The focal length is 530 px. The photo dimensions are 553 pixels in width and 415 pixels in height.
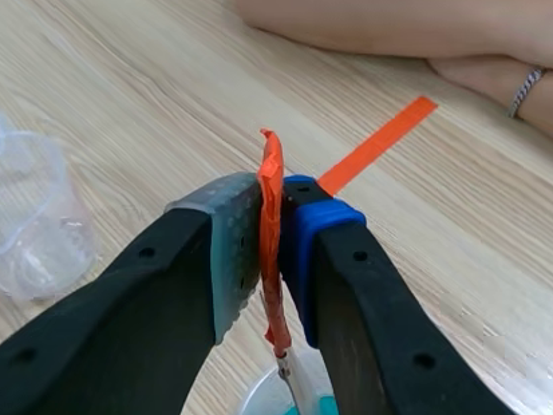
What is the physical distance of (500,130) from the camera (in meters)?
0.421

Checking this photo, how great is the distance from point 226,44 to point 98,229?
0.744 ft

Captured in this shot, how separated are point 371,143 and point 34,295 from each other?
277 mm

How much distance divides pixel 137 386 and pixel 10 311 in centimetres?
35.2

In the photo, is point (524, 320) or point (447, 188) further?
point (447, 188)

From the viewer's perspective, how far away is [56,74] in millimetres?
530

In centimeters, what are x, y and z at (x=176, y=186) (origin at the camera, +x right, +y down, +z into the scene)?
(-8.1, -1.7, 43.4)

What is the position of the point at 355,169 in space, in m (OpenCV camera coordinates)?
(0.064, -0.031, 0.418)

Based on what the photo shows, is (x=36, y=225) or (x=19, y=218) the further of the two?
(x=19, y=218)

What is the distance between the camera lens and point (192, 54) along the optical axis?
1.716ft

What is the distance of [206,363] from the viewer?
34.7cm

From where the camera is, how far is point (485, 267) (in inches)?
14.13

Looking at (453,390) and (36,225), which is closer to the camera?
(453,390)

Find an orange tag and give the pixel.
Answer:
(272, 168)

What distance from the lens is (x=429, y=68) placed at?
18.52 inches

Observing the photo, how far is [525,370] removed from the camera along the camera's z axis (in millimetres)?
318

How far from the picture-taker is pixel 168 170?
0.444 m

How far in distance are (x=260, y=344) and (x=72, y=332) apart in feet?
0.953
